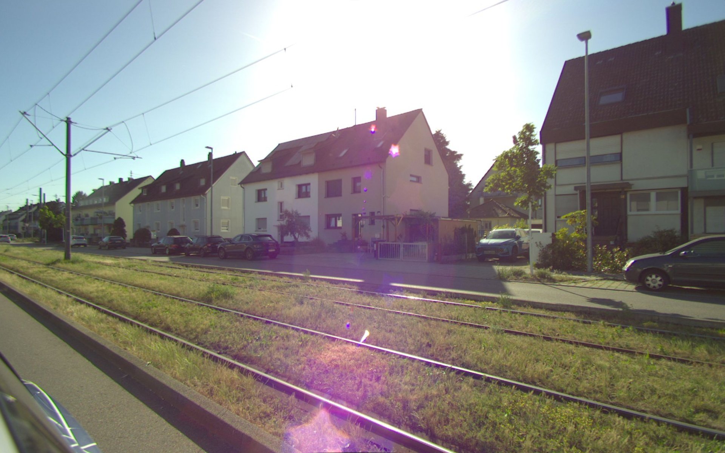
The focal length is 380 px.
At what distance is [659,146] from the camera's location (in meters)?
17.4

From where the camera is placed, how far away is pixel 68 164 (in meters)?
19.0

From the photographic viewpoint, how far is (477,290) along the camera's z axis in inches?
383

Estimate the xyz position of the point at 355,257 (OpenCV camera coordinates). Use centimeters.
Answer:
(-8, 189, 2278)

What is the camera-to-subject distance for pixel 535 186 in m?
12.1

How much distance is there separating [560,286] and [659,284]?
2.30 meters

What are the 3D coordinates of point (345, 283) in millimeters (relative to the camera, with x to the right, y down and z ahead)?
(-328, 1618, 10811)

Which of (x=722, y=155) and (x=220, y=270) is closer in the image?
(x=220, y=270)

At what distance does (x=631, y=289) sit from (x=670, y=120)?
455 inches

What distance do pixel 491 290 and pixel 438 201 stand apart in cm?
2462

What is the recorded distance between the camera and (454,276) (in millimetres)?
13432

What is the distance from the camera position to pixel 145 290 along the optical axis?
9.43m

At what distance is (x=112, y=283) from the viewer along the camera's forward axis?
35.3 ft

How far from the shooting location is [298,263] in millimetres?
19700

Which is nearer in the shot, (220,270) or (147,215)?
(220,270)

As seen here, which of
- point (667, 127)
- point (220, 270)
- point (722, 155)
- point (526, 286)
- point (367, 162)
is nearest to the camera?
point (526, 286)

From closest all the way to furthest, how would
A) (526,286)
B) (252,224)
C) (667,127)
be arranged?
(526,286)
(667,127)
(252,224)

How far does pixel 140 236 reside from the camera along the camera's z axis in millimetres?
48574

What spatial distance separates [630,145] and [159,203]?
175ft

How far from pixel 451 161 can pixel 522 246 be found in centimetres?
3813

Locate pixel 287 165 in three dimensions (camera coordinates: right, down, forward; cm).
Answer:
(-665, -554, 3606)

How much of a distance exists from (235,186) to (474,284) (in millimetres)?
42086

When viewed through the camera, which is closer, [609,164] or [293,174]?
[609,164]
